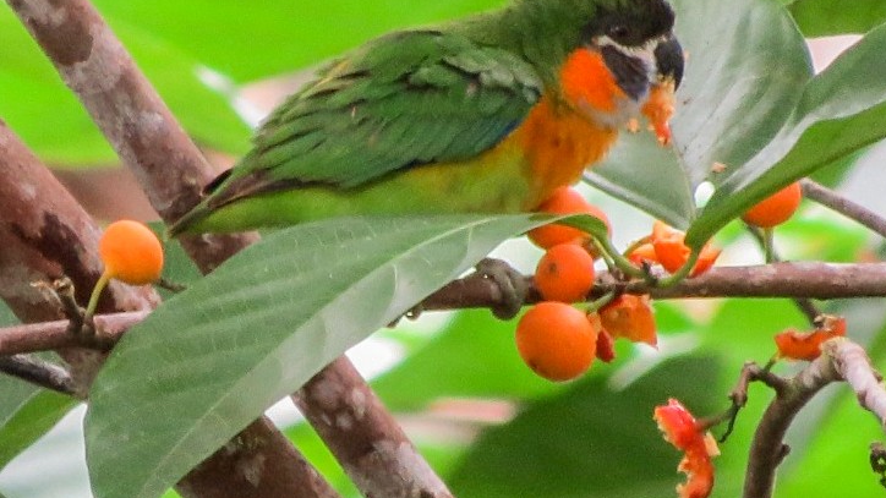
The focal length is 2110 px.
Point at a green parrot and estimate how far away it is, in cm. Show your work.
Pixel: (460, 110)
Edge pixels: (170, 228), (673, 37)
Size in pixels = sqrt((673 - 170)^2 + (228 - 37)^2) = 538 px
Physical size: about 15.0 cm
Depth = focal length * physical size / size in pixels = 2110 * 15.0 / 538 = 58.8 cm
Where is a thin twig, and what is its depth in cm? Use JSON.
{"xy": [882, 225], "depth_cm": 47.4}
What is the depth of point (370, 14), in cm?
72.7
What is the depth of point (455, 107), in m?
0.586
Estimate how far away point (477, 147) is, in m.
0.584
